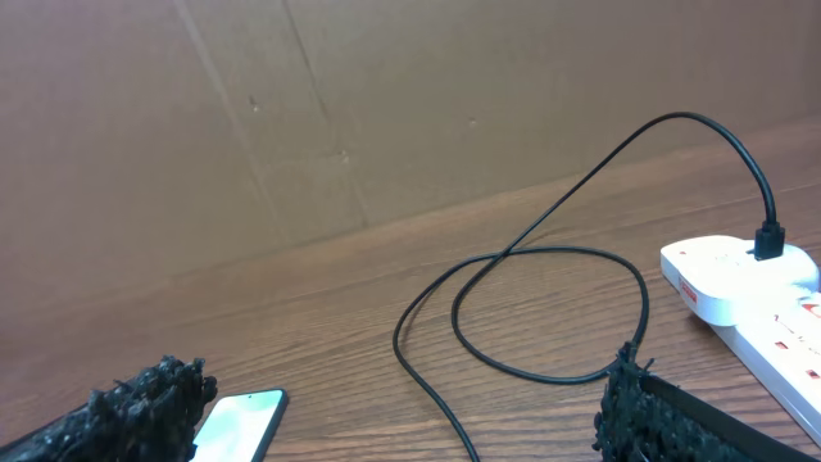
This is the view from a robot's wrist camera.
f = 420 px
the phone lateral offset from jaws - Left: 14.2cm.
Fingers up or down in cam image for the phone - Down.
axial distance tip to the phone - 17.2cm.
